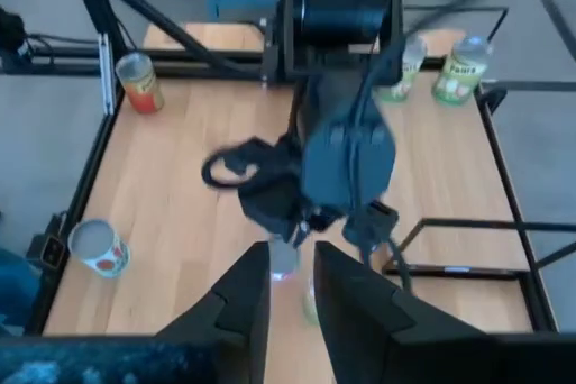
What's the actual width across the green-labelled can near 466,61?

I'd say 2.7 in.

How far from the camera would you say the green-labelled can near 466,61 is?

The camera is 23.5 in from the green-labelled can near 466,61.

